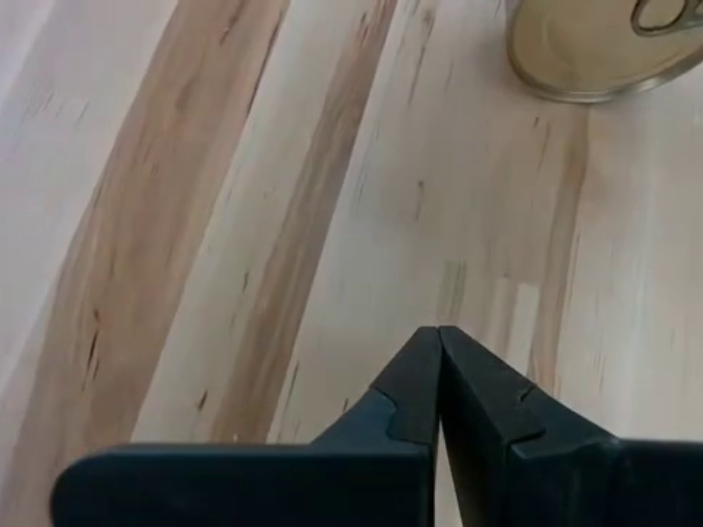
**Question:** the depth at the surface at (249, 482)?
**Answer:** Around 3.6 cm

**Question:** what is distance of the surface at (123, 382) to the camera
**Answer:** Around 17.1 cm

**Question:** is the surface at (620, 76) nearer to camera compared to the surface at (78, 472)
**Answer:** No

